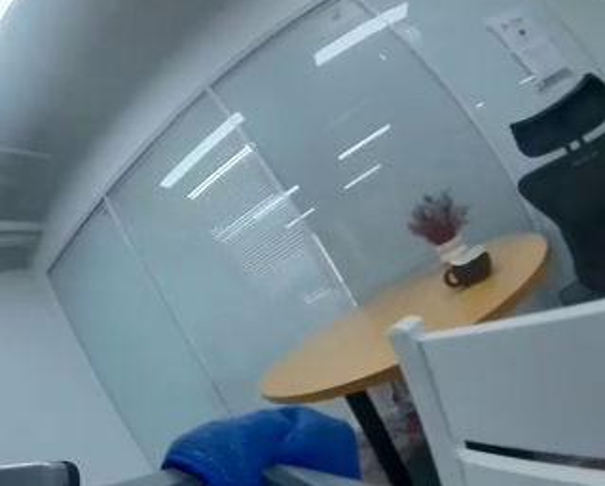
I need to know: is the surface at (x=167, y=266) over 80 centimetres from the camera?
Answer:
yes
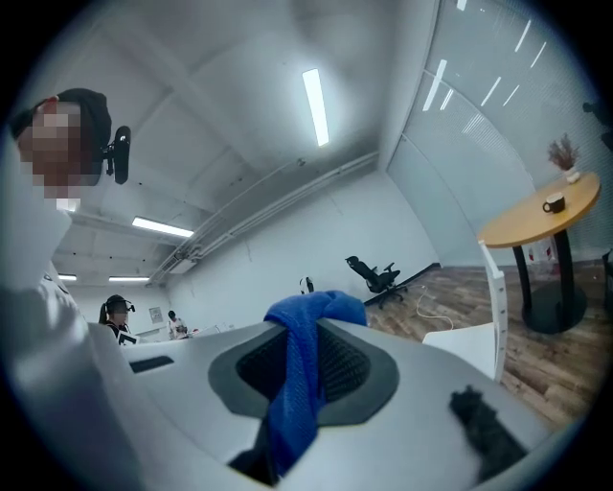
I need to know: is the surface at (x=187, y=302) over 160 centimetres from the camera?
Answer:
yes
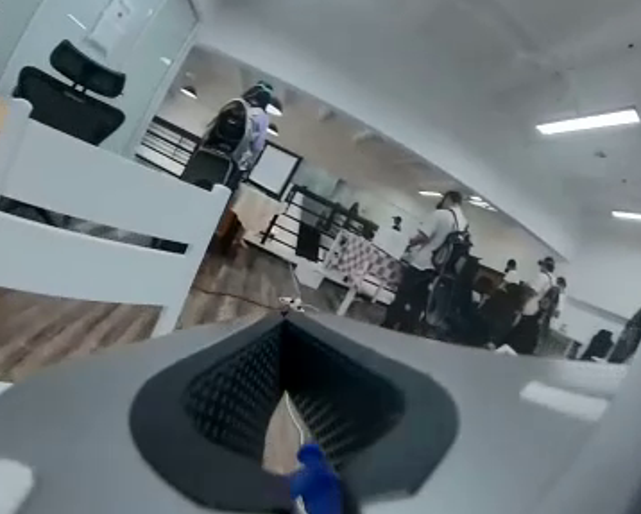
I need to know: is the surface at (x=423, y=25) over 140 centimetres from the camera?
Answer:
yes
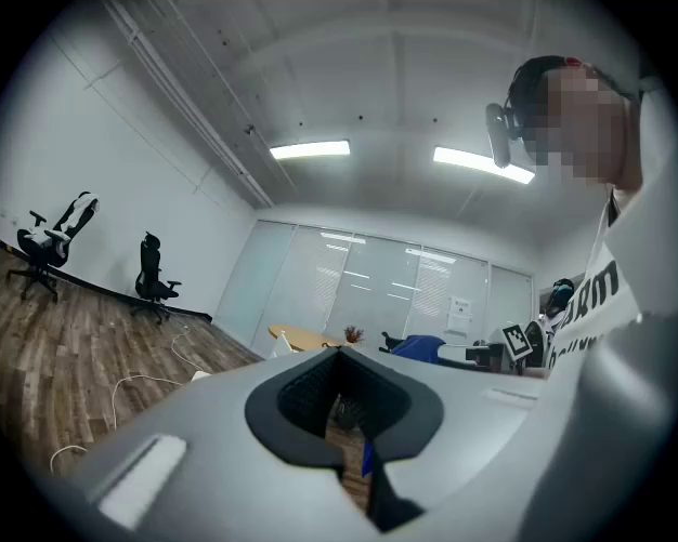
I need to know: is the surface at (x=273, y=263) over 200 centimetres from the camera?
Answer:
yes
